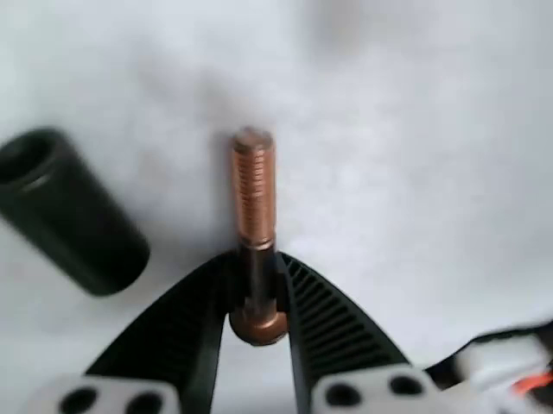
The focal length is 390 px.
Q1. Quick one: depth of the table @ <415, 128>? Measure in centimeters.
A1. 9.9

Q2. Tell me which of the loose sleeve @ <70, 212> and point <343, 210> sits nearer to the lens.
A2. loose sleeve @ <70, 212>

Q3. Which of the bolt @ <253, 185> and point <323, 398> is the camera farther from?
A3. bolt @ <253, 185>

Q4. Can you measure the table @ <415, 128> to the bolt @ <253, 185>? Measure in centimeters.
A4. 4.4

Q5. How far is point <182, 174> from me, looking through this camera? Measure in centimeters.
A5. 9.2

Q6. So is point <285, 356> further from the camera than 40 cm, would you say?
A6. No

